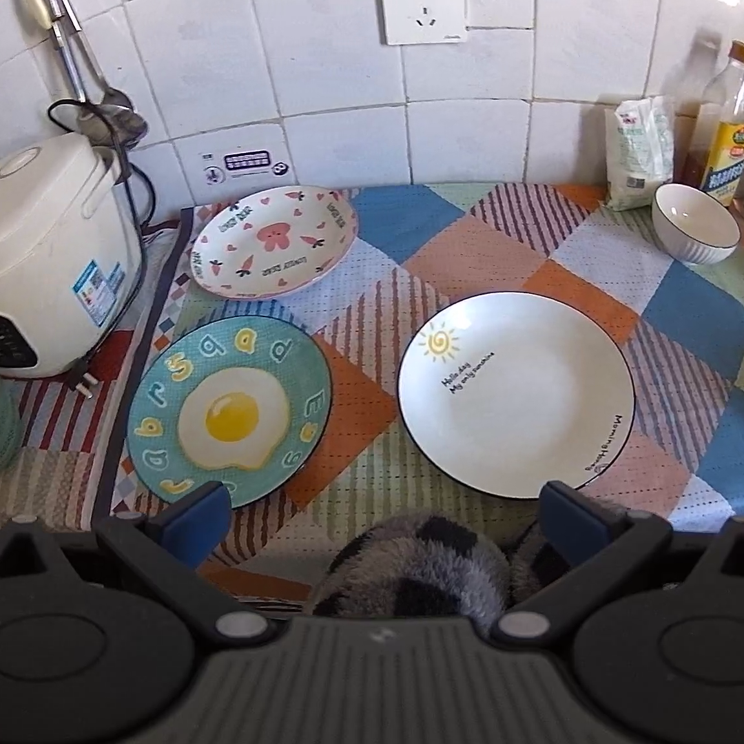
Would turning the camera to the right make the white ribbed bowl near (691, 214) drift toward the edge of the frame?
No.
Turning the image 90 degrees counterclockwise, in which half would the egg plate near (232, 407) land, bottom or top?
Bottom.
